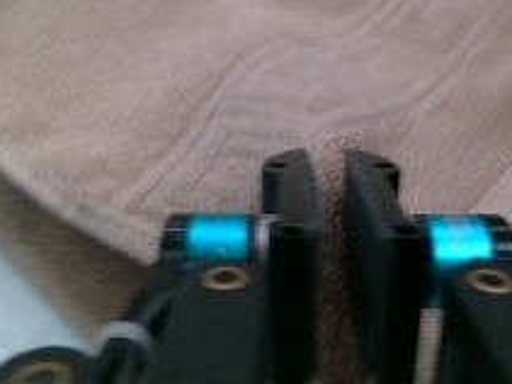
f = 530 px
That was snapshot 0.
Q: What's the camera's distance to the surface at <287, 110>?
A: About 16.9 centimeters
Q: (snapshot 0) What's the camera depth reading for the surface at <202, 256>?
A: About 8.3 centimeters
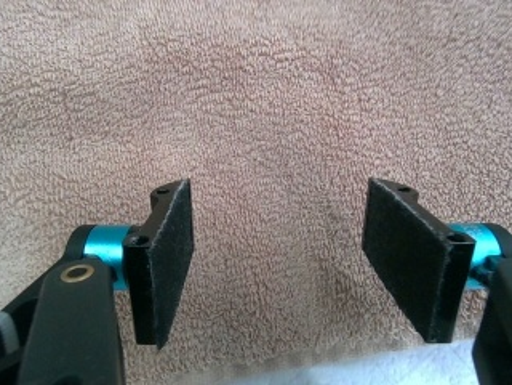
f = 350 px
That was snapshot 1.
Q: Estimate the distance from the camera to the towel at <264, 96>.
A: About 17.6 centimeters
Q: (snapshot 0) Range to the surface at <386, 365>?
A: About 8.3 centimeters
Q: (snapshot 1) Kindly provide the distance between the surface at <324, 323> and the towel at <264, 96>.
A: About 10.9 centimeters
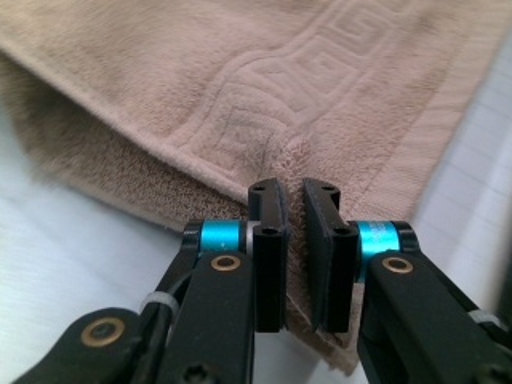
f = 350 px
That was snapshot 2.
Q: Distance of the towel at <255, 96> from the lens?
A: About 16.1 centimeters
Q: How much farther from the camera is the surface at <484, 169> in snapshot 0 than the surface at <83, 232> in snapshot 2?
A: 3.0 centimeters
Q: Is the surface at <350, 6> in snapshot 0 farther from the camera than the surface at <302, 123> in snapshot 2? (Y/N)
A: Y
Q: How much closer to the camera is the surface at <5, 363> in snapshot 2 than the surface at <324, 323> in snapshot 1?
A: 3.4 centimeters
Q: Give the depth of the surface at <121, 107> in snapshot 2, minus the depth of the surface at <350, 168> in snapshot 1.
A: -2.2 centimeters
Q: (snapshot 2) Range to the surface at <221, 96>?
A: About 15.8 centimeters
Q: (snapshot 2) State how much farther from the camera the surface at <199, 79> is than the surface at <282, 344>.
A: About 6.2 centimeters
